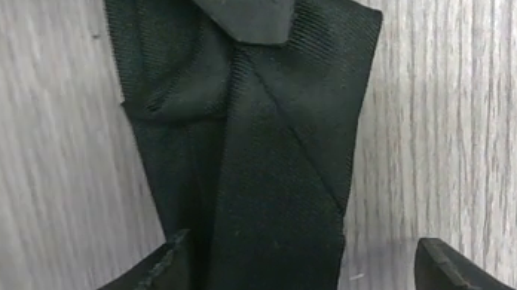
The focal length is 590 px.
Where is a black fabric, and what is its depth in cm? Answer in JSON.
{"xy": [244, 128], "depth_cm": 12.7}
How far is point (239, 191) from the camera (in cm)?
13.0
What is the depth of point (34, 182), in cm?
15.0
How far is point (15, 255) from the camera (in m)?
0.16
